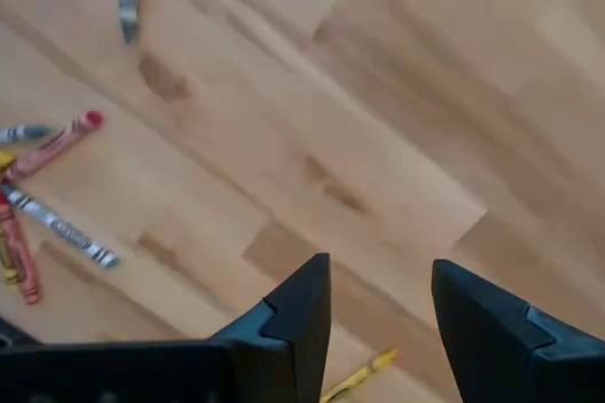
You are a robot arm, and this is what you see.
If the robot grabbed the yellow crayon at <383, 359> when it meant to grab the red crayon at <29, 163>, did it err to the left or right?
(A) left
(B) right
B

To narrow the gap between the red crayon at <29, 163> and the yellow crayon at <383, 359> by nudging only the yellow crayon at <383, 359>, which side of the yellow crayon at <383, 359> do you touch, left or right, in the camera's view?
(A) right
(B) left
A

